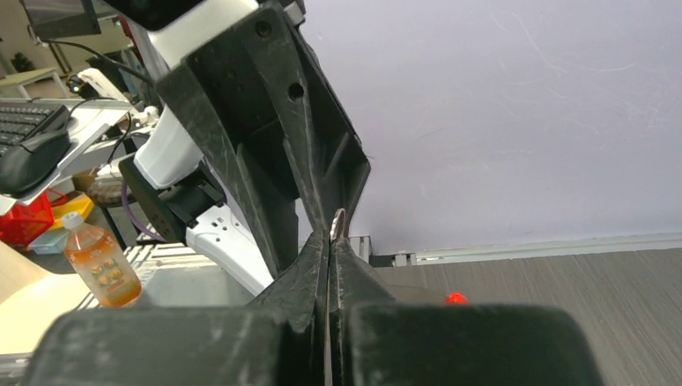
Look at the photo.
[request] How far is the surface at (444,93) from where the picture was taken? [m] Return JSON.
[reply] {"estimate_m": 0.624}
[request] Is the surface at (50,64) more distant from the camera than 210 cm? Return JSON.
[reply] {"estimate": true}
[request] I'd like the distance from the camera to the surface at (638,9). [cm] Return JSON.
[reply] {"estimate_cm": 53.6}
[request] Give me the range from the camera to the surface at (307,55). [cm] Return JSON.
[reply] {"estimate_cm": 19.0}
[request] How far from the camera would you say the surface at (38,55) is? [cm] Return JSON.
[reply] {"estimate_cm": 363.9}
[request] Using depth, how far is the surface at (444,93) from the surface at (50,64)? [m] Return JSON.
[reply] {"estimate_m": 4.418}
